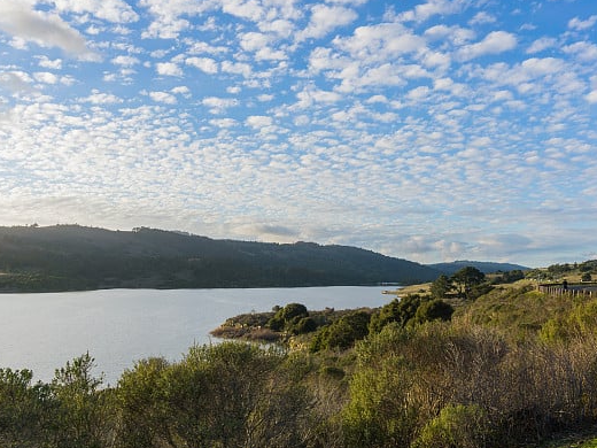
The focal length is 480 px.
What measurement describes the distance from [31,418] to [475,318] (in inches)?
978

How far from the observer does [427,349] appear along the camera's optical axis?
13345 millimetres

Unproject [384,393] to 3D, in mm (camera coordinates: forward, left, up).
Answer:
(12022, -2216, -4385)

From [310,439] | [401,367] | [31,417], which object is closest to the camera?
[31,417]

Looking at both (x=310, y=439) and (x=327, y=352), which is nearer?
(x=310, y=439)

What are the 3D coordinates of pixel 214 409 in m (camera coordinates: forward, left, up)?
(9.10, 1.54, -3.49)

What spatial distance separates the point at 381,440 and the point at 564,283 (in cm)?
3713

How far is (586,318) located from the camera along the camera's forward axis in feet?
52.4

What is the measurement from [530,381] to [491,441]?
1983 mm

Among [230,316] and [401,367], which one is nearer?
[401,367]

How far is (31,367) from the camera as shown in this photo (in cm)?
3138

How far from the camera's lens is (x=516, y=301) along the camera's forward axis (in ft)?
114

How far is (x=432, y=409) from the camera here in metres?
11.4

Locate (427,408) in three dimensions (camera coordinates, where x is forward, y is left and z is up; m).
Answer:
(11.48, -3.23, -4.61)

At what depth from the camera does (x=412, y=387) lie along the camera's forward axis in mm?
12172

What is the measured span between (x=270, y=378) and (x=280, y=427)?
0.99m

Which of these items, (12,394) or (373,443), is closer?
(12,394)

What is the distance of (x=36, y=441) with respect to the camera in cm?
797

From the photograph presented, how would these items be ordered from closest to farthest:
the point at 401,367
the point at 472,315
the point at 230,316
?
the point at 401,367 < the point at 472,315 < the point at 230,316

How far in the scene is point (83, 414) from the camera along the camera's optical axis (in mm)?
8835

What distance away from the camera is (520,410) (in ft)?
36.8

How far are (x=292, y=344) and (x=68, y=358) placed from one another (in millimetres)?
16784

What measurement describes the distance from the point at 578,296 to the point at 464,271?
40.5 metres
